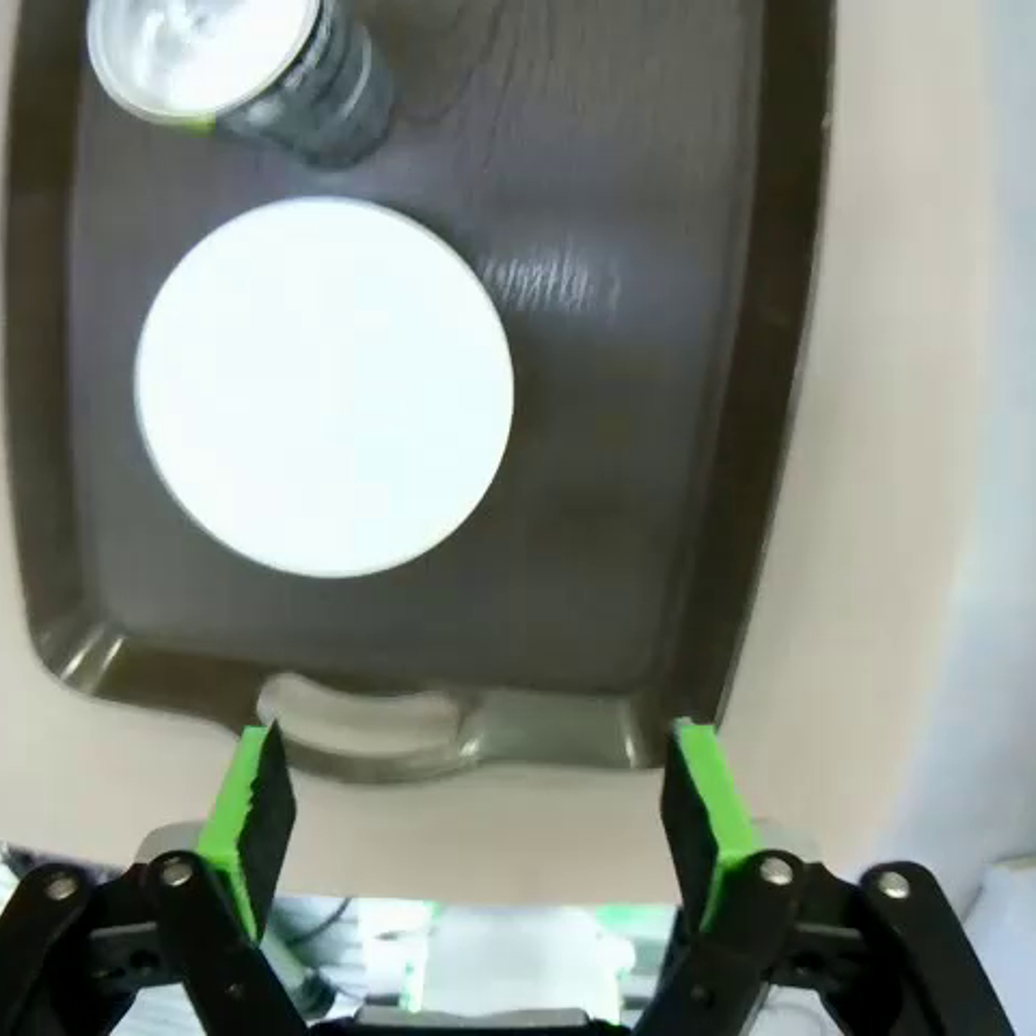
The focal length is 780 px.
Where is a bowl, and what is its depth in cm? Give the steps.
Pixel: (324, 389)
Edges: (323, 197), (323, 577)
Apparent size = 577 - 197 = 380 px
Actual size: about 11.3 cm
Depth = focal length * actual size / apparent size = 780 * 11.3 / 380 = 23.2 cm
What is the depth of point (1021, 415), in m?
1.081
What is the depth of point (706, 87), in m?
0.230
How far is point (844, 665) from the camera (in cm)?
30.8
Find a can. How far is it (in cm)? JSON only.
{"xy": [232, 65], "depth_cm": 13.4}
